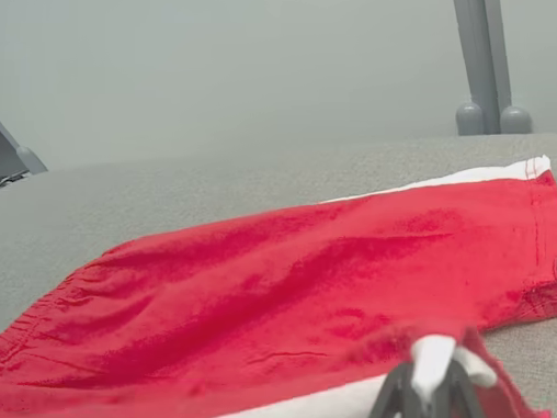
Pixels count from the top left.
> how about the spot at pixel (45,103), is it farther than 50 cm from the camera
Yes
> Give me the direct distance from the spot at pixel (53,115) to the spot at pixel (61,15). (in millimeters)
The distance is about 242 mm.
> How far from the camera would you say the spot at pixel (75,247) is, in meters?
Roughly 0.509 m.
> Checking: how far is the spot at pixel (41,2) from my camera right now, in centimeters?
Its depth is about 104.0 cm.
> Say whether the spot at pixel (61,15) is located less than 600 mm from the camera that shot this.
No
